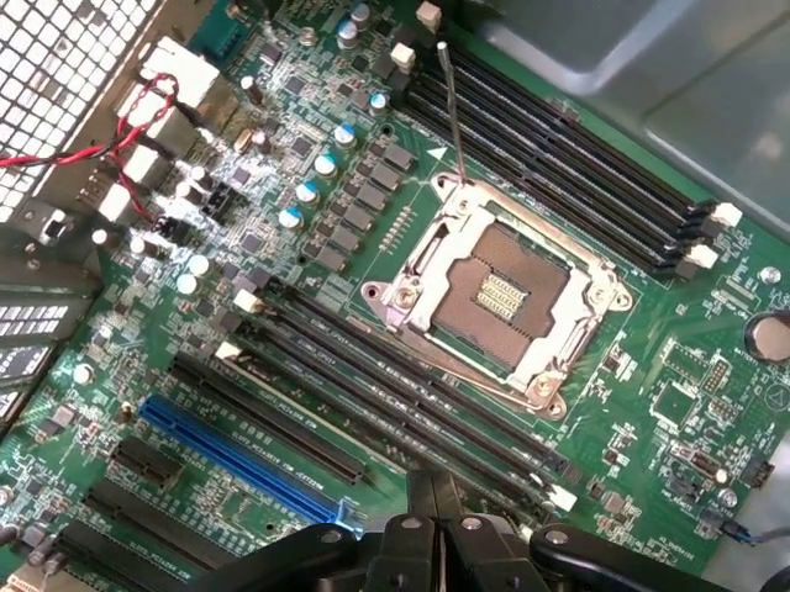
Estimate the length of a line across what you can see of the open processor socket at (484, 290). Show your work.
True size ≈ 8.5 cm
Edges: (415, 246), (582, 352)
Size in the image = √((582 − 415)² + (352 − 246)²) = 198 px
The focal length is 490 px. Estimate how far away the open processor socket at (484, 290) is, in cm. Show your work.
Depth = focal length × true size ÷ size in the image = 490 × 8.5 ÷ 198 = 21.0 cm
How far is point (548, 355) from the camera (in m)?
0.207
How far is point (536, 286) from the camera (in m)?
0.212
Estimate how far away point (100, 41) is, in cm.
15.7
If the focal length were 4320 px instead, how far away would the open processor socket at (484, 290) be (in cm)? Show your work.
Depth = focal length × true size ÷ size in the image = 4320 × 8.5 ÷ 198 = 185.5 cm
